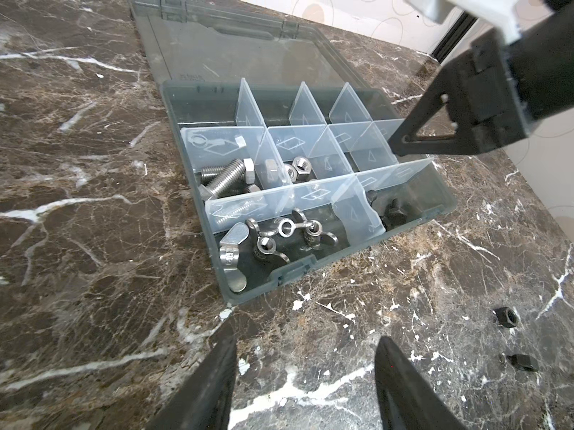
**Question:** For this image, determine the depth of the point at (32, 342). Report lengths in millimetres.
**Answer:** 162 millimetres.

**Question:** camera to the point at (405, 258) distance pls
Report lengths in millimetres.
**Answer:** 289 millimetres.

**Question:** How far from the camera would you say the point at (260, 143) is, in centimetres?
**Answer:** 24.0 centimetres.

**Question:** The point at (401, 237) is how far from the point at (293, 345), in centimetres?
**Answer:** 18.8 centimetres.

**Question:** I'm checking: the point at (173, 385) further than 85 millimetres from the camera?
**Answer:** Yep.

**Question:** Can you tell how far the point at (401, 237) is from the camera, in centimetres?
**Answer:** 30.2 centimetres.

